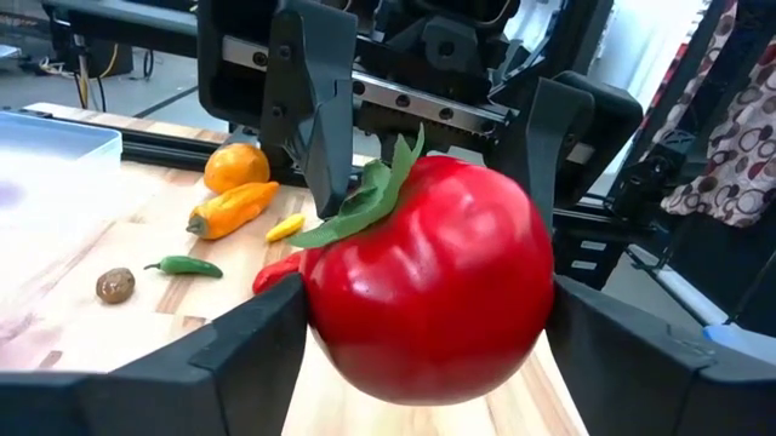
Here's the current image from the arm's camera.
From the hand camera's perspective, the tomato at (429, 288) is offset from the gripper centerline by 0.6 in up.
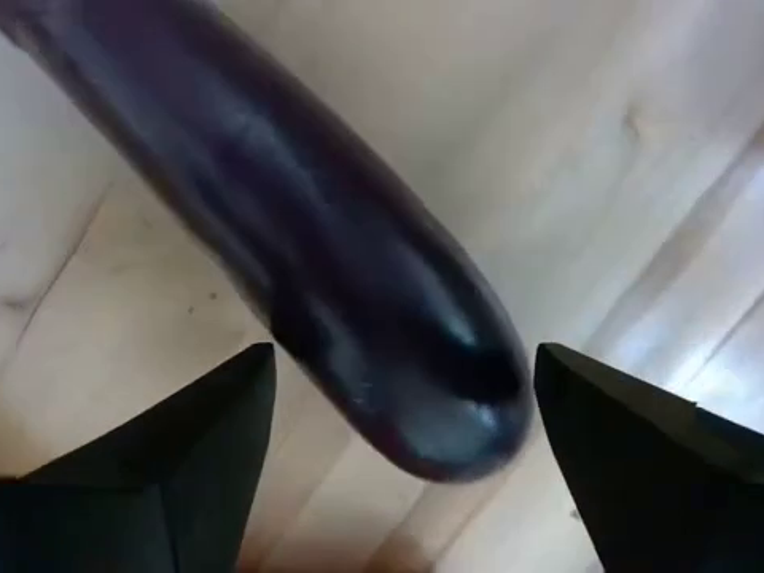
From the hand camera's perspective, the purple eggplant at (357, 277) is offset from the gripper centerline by 1.0 in up.
